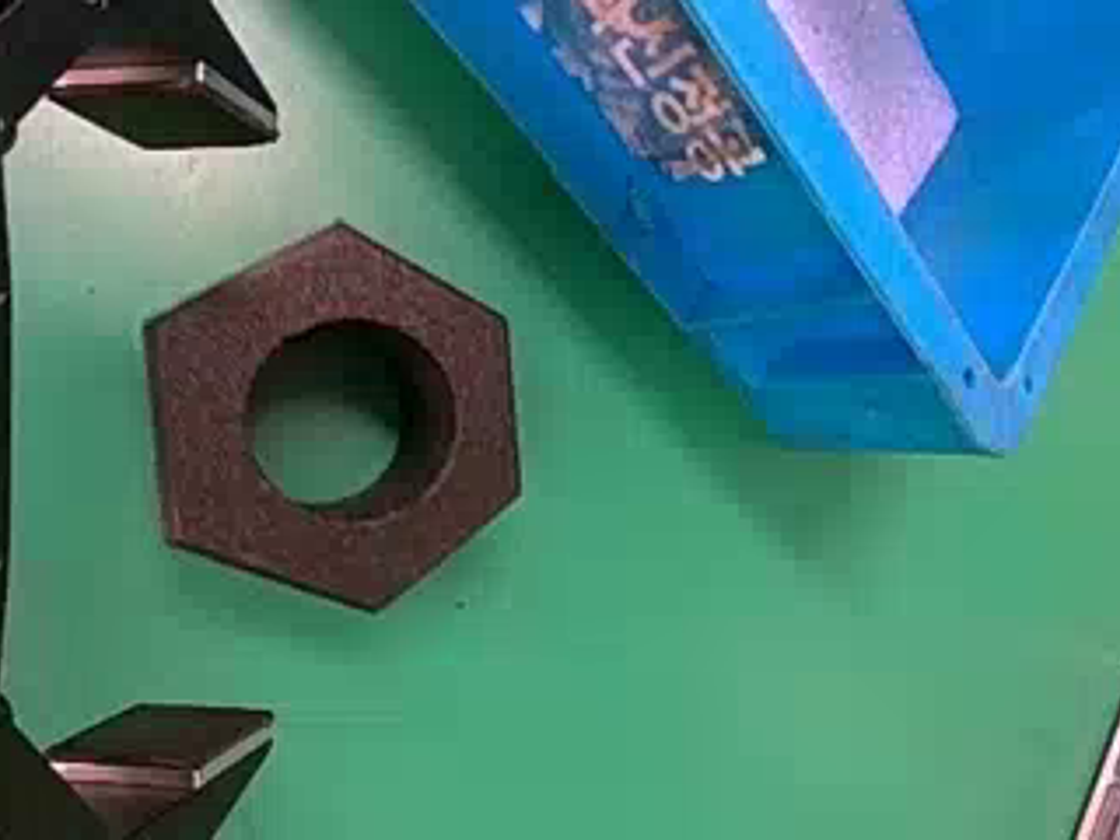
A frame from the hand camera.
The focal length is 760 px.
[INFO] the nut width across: 8 cm
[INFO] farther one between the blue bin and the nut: the blue bin
